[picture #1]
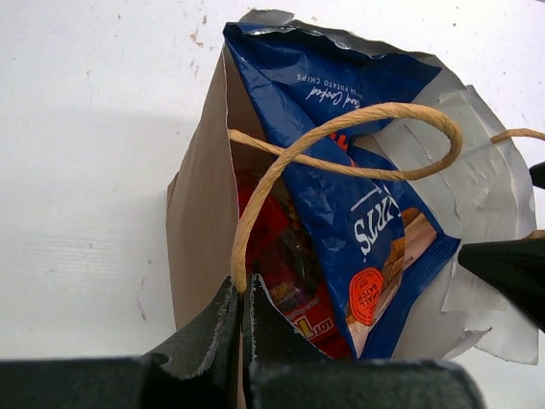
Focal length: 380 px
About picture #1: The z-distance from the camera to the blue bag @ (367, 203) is twenty centimetres.
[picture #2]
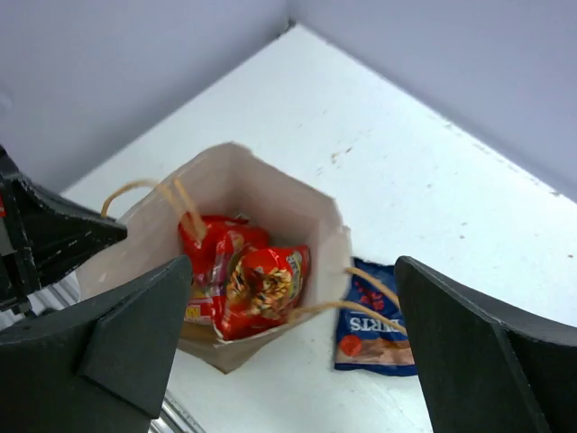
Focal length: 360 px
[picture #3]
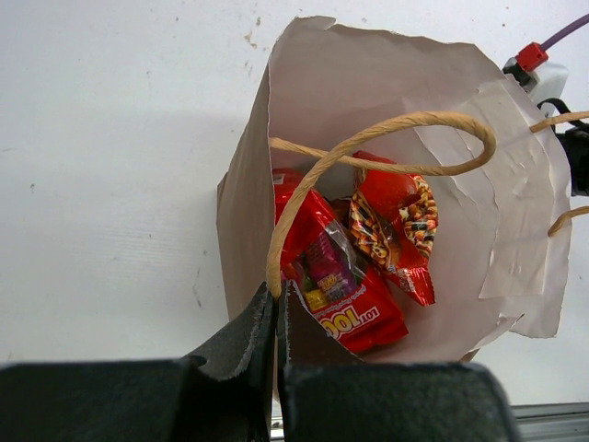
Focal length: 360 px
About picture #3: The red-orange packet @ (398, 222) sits twenty-five centimetres from the camera.
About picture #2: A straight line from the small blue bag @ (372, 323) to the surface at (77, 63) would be fifty-nine centimetres long.
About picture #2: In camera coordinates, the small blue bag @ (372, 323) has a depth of fifty-one centimetres.
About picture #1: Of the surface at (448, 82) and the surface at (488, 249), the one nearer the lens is the surface at (488, 249).
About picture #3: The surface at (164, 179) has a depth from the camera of forty centimetres.
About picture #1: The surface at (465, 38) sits sixty-four centimetres from the camera.
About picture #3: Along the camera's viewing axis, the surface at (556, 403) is forty-five centimetres out.
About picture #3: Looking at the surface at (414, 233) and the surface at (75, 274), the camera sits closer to the surface at (414, 233).
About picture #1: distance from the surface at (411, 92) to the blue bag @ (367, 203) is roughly eight centimetres
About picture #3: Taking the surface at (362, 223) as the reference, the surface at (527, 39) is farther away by thirty-six centimetres.
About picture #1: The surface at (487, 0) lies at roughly sixty-nine centimetres from the camera.
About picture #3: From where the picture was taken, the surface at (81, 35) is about forty-two centimetres away.
